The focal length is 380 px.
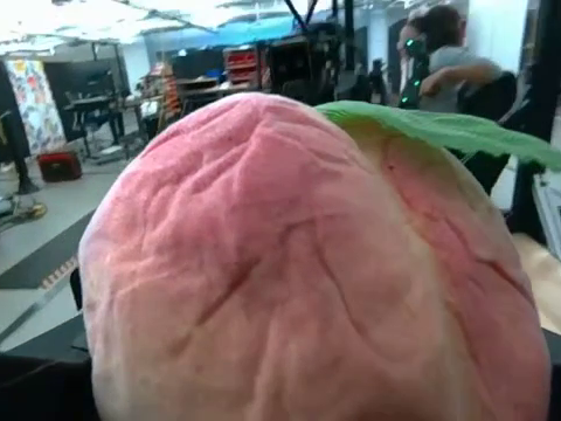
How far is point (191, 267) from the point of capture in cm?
6.0

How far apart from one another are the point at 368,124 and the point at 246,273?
0.041 meters

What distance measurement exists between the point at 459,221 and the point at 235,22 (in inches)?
224.81

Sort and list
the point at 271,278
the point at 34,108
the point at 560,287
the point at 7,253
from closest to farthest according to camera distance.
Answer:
the point at 271,278 < the point at 560,287 < the point at 7,253 < the point at 34,108

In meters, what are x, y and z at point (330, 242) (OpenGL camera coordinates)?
(0.008, -0.005, -0.062)

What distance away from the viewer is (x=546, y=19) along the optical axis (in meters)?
0.595

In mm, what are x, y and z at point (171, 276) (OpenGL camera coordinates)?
(-18, -11, -59)

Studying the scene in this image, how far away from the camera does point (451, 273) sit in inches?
2.62

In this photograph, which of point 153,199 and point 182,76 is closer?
point 153,199

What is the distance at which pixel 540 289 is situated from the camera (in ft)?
1.826

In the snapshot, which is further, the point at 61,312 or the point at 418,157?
the point at 61,312

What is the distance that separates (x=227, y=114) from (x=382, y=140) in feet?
0.104

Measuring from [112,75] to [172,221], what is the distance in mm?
5822

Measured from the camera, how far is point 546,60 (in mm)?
614

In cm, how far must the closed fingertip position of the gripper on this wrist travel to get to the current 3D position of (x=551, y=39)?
69.9

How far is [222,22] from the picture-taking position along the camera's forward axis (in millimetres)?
5089

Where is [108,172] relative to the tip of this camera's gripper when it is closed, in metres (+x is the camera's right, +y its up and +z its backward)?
(-2.274, 0.520, -4.715)

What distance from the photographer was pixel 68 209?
11.830 feet

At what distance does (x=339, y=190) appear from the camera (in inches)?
2.58

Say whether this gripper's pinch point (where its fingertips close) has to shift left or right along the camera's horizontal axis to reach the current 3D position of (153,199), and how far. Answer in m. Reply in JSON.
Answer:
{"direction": "left", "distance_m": 0.025}

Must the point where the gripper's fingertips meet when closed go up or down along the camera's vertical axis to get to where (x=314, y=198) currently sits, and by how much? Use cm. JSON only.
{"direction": "up", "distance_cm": 2.2}

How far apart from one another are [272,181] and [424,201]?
2.9 centimetres

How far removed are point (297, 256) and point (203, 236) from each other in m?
0.016

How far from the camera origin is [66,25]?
464.5 cm

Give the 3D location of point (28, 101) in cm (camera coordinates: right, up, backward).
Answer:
(-320.5, 139.3, -457.0)

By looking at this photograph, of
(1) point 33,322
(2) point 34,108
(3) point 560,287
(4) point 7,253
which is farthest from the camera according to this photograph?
(2) point 34,108
